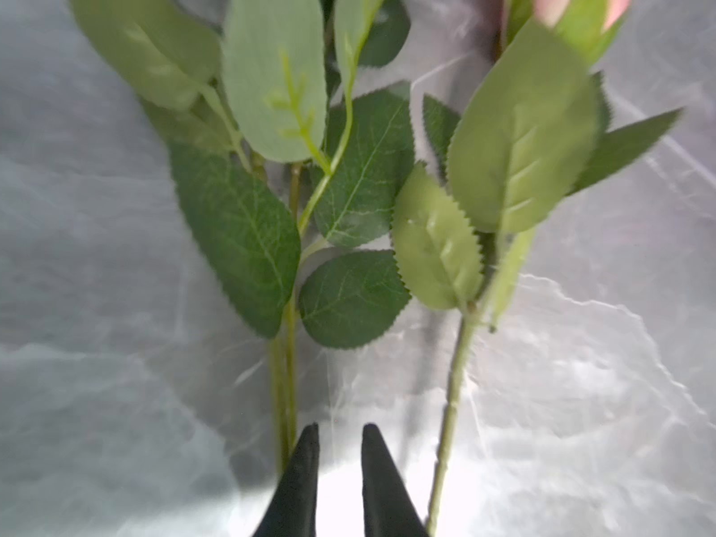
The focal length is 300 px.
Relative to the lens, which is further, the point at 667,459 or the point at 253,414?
the point at 667,459

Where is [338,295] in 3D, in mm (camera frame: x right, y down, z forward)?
(-7, 9, 108)

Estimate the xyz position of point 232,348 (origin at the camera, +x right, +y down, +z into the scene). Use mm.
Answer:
(-44, 26, 102)

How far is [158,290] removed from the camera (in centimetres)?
9.7

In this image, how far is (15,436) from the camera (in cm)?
8.4

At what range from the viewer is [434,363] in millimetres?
123

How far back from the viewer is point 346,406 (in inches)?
4.40

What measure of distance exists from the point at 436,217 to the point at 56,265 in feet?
0.40

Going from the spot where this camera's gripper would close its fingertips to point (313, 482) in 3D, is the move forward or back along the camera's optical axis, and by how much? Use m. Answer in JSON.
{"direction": "back", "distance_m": 0.022}

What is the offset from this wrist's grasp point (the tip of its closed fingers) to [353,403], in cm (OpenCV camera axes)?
(0.4, -0.4, 1.9)

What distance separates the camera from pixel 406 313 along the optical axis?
12.1 cm

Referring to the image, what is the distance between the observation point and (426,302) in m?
0.12

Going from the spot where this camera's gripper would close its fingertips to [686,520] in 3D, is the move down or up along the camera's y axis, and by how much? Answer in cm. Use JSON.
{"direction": "down", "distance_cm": 6.3}

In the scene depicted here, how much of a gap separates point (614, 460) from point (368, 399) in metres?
0.12

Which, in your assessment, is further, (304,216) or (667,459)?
(667,459)

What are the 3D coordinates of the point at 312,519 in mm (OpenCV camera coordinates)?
(-11, 59, 73)

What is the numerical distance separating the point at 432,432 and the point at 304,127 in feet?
0.38

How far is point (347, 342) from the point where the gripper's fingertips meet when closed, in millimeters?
31

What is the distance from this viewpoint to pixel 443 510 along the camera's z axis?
120 mm

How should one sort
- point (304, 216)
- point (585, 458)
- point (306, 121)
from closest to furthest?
point (306, 121) → point (304, 216) → point (585, 458)

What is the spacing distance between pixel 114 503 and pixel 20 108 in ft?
0.40

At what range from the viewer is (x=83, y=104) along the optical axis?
0.09 metres

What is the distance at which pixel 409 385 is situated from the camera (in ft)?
0.39

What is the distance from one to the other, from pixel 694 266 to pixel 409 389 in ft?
0.55

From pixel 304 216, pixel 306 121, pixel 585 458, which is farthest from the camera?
pixel 585 458

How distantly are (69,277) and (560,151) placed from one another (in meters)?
0.16
